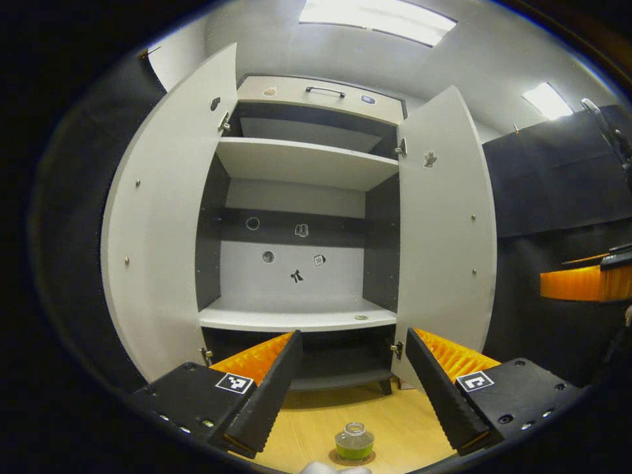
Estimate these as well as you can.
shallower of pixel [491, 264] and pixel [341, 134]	Pixel [491, 264]
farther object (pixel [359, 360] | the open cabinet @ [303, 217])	The open cabinet @ [303, 217]
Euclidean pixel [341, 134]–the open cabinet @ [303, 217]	0.32 metres
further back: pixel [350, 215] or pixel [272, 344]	Pixel [350, 215]
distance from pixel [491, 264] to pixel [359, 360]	0.50 metres
